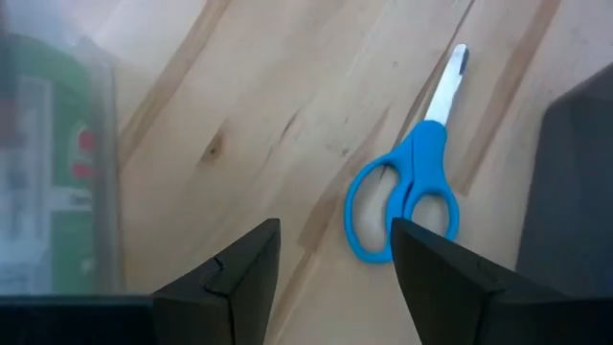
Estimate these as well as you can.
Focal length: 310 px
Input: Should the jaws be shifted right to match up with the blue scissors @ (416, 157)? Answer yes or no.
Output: Yes
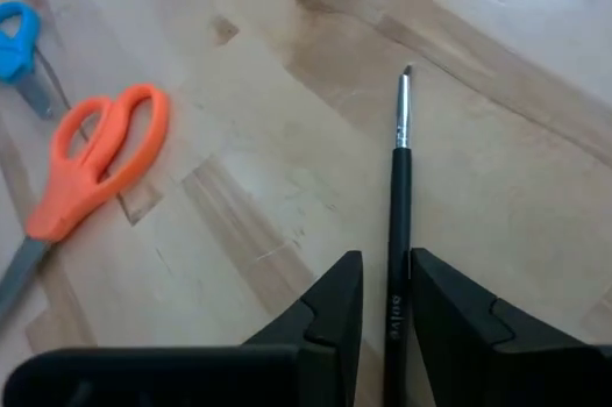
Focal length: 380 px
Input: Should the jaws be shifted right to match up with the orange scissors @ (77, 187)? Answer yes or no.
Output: No
